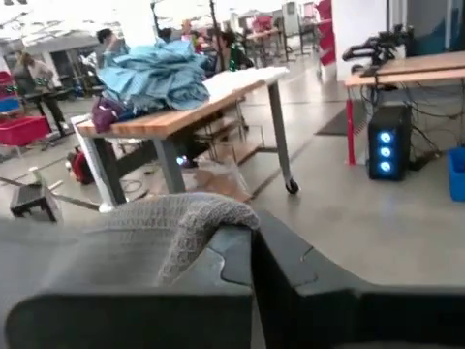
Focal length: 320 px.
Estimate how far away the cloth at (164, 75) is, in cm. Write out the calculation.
True size ≈ 55.4 cm
Edges: (101, 80), (203, 73)
Size in the image = √((203 − 101)² + (80 − 73)²) = 102 px
Depth = focal length × true size ÷ size in the image = 320 × 55.4 ÷ 102 = 173.8 cm
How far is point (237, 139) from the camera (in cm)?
289.3
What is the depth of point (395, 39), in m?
3.083
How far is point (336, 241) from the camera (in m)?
2.060
